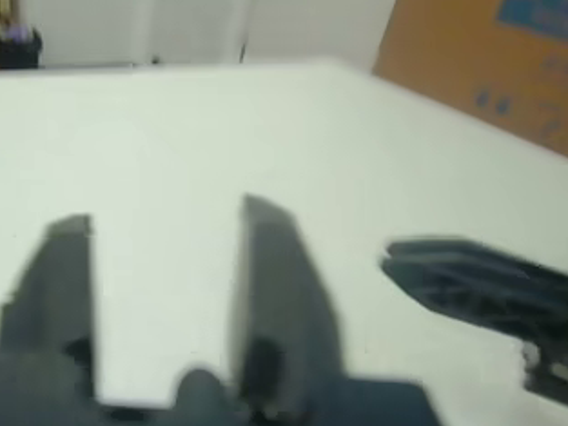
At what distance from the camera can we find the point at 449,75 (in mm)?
1173

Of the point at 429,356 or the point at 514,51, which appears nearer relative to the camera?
the point at 429,356

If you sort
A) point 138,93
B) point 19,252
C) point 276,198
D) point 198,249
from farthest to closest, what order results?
point 138,93, point 276,198, point 198,249, point 19,252

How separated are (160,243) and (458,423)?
0.666ft

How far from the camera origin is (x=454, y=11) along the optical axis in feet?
3.75

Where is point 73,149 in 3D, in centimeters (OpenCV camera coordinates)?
(-18.2, -5.8, 45.0)

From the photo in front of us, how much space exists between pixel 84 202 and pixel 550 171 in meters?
0.52

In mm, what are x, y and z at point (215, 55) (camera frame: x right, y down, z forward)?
(-318, -720, 2525)

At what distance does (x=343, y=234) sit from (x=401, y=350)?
126 mm

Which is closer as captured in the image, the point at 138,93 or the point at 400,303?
the point at 400,303

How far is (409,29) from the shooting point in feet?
3.98

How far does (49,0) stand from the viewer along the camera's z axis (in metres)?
2.25

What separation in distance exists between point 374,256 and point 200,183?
15.0cm

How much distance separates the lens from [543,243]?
0.50 meters

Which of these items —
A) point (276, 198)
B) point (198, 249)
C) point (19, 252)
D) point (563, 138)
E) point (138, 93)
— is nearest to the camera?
point (19, 252)

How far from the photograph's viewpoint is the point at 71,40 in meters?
2.35

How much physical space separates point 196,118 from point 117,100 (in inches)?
3.58

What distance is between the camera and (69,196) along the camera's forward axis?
14.99 inches

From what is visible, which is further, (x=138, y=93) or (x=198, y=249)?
(x=138, y=93)

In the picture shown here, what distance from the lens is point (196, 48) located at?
97.75 inches

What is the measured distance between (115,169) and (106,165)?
10 millimetres

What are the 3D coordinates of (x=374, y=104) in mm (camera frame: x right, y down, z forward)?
(112, -139, 760)

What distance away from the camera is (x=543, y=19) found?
1.04m
